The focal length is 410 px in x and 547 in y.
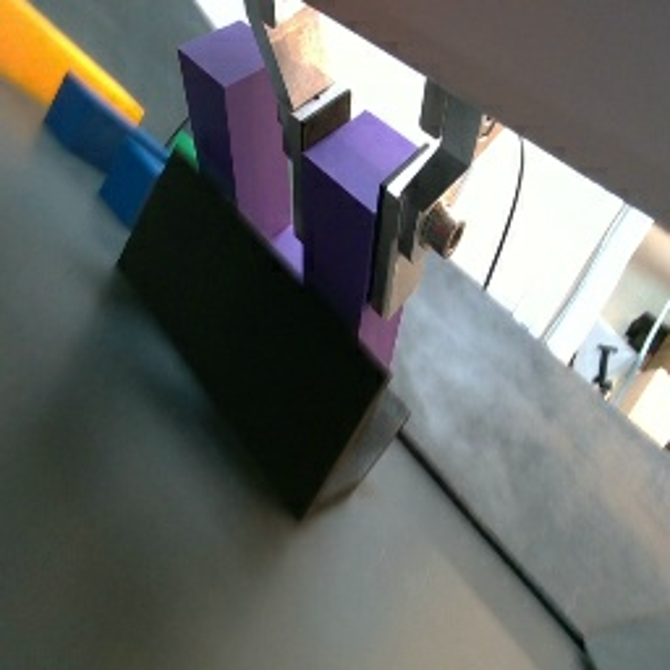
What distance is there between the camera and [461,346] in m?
0.419

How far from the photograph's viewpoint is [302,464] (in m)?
0.139

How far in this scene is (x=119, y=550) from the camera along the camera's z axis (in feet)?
0.259

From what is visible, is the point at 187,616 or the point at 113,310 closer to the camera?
the point at 187,616

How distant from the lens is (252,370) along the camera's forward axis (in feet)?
0.491

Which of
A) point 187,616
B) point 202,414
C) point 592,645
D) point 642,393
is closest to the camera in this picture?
point 187,616

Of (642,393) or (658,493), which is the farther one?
(642,393)

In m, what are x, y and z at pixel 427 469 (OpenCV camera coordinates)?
(0.087, 0.085, 0.352)

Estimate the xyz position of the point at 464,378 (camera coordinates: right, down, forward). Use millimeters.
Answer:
(134, 29, 399)

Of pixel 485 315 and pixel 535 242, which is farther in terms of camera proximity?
pixel 535 242

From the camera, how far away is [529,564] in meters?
0.317

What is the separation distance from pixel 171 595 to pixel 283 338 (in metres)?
0.078

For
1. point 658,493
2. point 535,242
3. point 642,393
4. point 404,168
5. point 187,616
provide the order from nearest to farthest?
point 187,616 → point 404,168 → point 658,493 → point 535,242 → point 642,393

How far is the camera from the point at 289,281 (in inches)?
5.83

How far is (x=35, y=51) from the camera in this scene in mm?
276

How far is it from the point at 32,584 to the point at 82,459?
0.028 meters

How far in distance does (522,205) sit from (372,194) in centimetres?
50.4

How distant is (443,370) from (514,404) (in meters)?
0.072

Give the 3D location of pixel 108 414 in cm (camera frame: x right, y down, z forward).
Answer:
(-5.6, 1.5, 10.5)

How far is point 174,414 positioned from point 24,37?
266 mm

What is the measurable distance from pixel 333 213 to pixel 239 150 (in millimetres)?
55

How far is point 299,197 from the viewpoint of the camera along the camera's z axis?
13.6 centimetres

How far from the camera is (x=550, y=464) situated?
1.203ft
